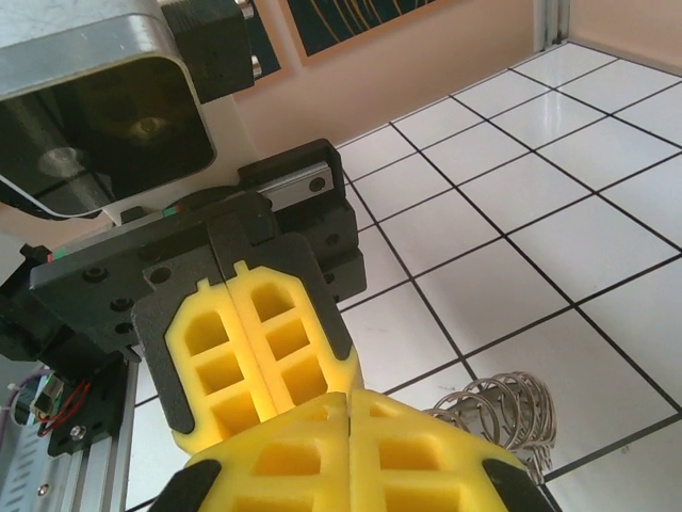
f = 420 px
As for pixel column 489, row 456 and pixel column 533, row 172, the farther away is pixel column 533, row 172.
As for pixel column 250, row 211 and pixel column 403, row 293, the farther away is pixel column 403, row 293.
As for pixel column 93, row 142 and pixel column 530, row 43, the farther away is pixel column 530, row 43.
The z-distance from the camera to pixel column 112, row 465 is 37.0 cm.
